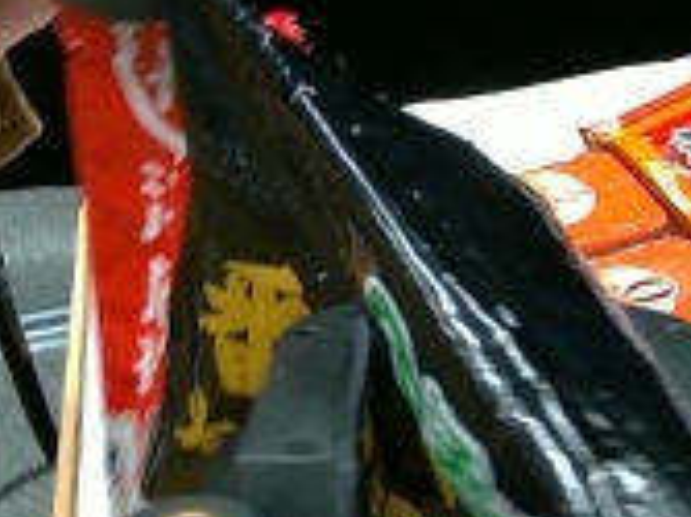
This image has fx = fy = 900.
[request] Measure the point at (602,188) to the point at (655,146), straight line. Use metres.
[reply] Estimated: 0.053 m.
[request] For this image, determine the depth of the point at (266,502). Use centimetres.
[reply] I'd say 7.4 cm.
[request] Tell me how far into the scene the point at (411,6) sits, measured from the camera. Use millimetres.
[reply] Roughly 1182 mm from the viewpoint.
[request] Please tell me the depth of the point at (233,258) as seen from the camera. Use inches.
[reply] 4.8 in or so.
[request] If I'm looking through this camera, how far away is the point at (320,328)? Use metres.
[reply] It's about 0.093 m away.
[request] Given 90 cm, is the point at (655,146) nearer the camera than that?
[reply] Yes
